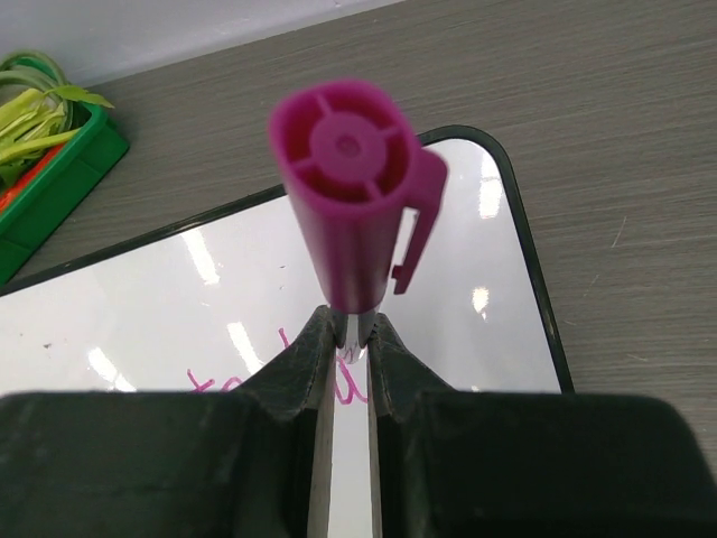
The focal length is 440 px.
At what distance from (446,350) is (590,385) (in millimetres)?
158

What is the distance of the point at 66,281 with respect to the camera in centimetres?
23.4

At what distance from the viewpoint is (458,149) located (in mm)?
189

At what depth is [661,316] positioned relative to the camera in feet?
0.991

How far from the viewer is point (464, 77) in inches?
16.74

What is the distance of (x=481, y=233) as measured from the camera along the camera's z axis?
0.634ft

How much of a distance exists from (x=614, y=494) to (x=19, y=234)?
61.6 centimetres

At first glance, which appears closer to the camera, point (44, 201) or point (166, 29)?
point (44, 201)

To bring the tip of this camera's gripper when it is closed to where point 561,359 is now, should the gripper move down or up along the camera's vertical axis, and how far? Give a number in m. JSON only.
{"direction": "down", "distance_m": 0.023}

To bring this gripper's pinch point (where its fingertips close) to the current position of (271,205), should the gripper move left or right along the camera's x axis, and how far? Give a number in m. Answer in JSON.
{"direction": "left", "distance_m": 0.039}

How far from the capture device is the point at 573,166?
36.0cm

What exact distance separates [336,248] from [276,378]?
0.110 ft

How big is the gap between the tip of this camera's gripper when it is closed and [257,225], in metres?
0.084

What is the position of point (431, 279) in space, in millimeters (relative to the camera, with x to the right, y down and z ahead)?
(33, 5, 200)

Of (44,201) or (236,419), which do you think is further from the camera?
(44,201)

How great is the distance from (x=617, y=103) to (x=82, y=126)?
1.909 feet

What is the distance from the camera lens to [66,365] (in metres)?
0.244

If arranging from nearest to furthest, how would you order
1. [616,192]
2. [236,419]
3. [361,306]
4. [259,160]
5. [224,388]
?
1. [236,419]
2. [361,306]
3. [224,388]
4. [616,192]
5. [259,160]

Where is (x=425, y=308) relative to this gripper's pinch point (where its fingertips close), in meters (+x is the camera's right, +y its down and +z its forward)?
(0.033, 0.001, 0.054)

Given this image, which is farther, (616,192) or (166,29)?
(166,29)

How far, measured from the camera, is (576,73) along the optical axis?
0.390 m

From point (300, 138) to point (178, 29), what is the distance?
2.098 feet

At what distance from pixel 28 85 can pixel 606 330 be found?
25.78 inches

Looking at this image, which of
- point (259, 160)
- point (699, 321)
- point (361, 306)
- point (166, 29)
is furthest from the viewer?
point (166, 29)

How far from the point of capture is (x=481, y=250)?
7.66 inches

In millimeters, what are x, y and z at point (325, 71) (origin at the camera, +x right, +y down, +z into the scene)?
(-39, -219, 485)

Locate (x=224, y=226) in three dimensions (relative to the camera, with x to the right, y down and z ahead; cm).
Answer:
(-6.5, -2.0, 21.1)
